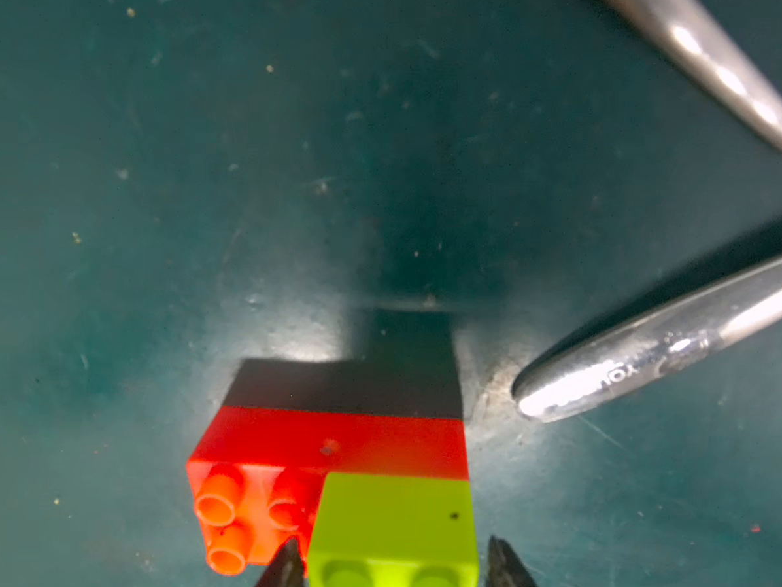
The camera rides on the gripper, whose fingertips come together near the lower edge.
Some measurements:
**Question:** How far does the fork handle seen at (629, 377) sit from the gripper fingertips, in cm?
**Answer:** roughly 6.7 cm

